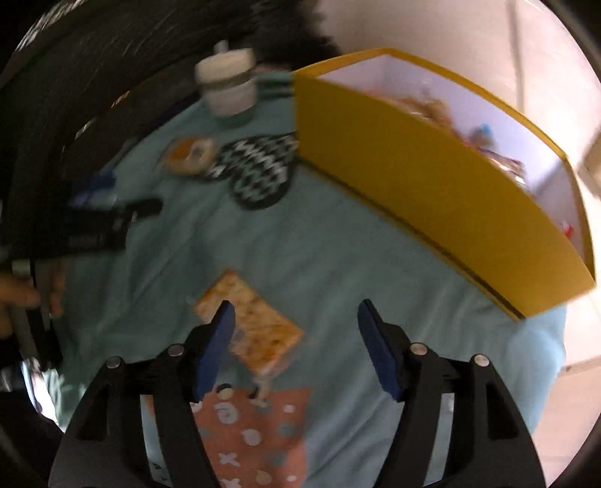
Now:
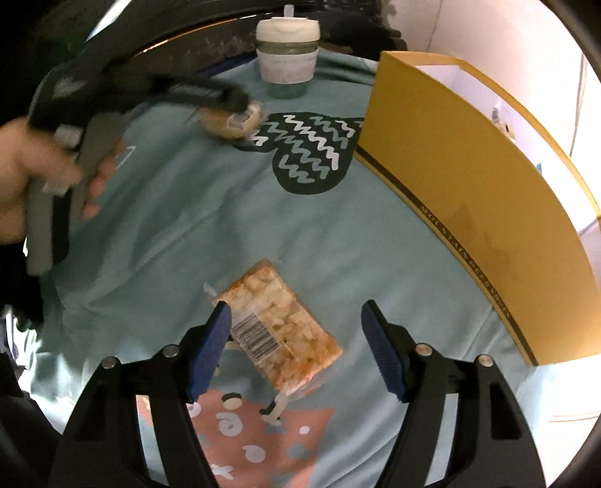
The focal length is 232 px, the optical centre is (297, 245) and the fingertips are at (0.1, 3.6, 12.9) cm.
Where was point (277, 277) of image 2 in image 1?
[238, 280]
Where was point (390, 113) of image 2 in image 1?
[314, 124]
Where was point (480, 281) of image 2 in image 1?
[438, 251]
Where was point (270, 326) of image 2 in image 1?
[238, 319]
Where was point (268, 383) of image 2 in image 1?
[245, 367]
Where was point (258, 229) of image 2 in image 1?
[224, 246]
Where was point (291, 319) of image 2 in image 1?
[253, 311]
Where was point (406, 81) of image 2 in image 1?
[321, 94]
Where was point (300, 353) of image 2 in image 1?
[264, 337]
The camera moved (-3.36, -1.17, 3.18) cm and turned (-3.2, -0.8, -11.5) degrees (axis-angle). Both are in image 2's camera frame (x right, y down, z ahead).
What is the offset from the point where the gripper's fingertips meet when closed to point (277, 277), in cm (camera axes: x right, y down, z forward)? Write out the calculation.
Same point in image 1: (238, 280)
Lens distortion: small
With the camera's turn undone = (238, 280) rotated by (3.2, 0.8, 11.5) degrees = (237, 255)
Disparity in x = 237 - 277 = -40 px
Pixels from centre = 237 - 297 = -60 px
Depth = (focal length · move right - pixels from centre · move ahead) / disparity = (232 · (-3.36) - (-60) · 3.18) / (-40) = (-779.52 - (-190.8)) / (-40) = -588.72 / (-40) = 14.7 cm
Right of the camera = (x - centre x) · depth / focal length = (277 - 297) · 14.7 / 232 = -1.3 cm
Down from the camera = (y - centre y) · depth / focal length = (277 - 245) · 14.7 / 232 = 2.0 cm
Offset = (right, down, depth) - fingertips = (-1.3, 2.0, 14.7) - (0.1, 3.6, 12.9) = (-1.4, -1.6, 1.8) cm
Between the fingers? no
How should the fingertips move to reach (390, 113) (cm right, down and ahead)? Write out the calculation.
Same point in image 1: (314, 124)
Lens distortion: too large to triangulate
Depth ≈ 15.3 cm
Right of the camera ≈ 7.5 cm
Down from the camera ≈ -10.6 cm
Offset = (right, down, depth) - fingertips = (7.5, -10.6, 15.3) - (0.1, 3.6, 12.9) = (7.4, -14.2, 2.4) cm
Between the fingers? no
